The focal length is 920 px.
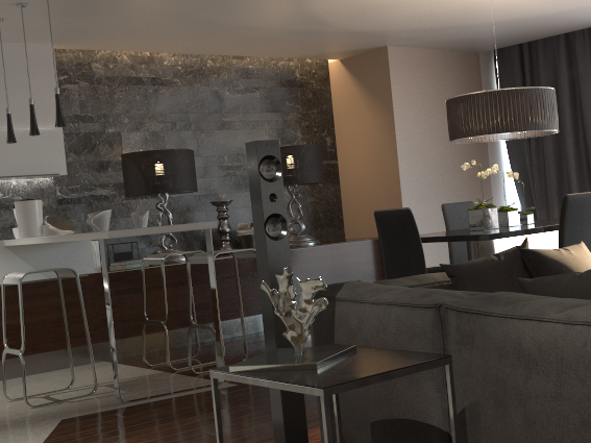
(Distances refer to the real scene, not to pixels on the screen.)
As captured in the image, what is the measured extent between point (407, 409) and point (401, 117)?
5.94 meters

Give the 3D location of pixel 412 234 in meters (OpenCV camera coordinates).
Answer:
(0.74, 0.08, 5.82)

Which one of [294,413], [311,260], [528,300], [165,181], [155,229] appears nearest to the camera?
[528,300]

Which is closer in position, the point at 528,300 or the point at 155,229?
the point at 528,300

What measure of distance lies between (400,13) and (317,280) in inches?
191

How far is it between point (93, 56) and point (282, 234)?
5369mm

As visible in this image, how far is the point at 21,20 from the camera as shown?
671 centimetres

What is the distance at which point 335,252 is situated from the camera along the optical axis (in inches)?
337

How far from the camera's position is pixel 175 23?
711 centimetres

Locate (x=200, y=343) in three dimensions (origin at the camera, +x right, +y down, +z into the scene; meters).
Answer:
(-0.77, 1.01, 7.82)

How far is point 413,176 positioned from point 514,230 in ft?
10.1

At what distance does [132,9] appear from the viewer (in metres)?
6.58

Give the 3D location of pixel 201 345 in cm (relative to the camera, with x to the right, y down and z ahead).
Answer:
(-75, 101, 768)

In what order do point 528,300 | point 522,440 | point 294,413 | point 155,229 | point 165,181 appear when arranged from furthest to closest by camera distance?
point 165,181
point 155,229
point 294,413
point 528,300
point 522,440

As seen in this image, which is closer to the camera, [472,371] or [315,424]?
[472,371]

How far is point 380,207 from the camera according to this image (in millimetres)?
8968

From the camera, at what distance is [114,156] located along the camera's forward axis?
27.0 feet

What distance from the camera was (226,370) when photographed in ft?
9.17

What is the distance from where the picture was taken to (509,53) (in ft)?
31.3

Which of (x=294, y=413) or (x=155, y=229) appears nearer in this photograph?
(x=294, y=413)

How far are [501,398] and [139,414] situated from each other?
3.03 m

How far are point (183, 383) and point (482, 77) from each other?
5.09 m

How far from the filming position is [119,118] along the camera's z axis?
325 inches
